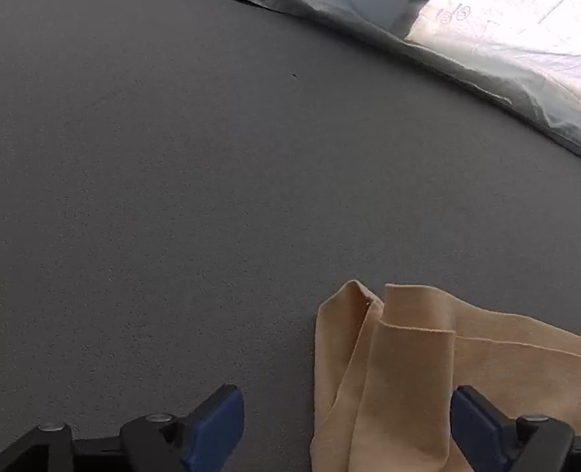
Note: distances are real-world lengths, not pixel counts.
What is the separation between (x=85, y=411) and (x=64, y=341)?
32 mm

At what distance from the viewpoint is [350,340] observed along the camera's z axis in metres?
0.23

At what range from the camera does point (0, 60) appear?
0.27m

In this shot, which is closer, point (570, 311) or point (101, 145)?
point (101, 145)

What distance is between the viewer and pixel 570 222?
0.37m

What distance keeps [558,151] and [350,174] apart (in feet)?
0.86

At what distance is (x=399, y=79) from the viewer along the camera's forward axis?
39.2 cm

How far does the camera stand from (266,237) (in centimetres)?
26.1

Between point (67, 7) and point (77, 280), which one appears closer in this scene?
point (77, 280)

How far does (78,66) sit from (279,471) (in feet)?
0.87

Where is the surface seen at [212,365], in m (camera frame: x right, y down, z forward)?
(-0.036, 0.057, 0.212)

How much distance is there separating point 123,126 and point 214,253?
0.10 m

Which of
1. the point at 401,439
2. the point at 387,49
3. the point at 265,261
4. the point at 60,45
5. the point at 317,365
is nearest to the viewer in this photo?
the point at 401,439

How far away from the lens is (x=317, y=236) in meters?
0.27

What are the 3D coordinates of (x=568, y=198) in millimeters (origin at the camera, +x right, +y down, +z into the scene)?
(247, -38, 392)

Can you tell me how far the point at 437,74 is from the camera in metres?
0.42

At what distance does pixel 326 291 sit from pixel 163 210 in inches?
3.71

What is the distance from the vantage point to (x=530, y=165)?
395mm

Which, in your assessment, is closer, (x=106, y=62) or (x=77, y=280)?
(x=77, y=280)

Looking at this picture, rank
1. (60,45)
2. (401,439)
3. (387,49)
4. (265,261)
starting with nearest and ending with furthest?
1. (401,439)
2. (265,261)
3. (60,45)
4. (387,49)

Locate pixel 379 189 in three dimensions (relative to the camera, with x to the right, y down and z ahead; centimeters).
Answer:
(5.6, -3.0, 30.9)

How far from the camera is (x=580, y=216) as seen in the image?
0.38 m

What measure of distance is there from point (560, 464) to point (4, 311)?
215 millimetres
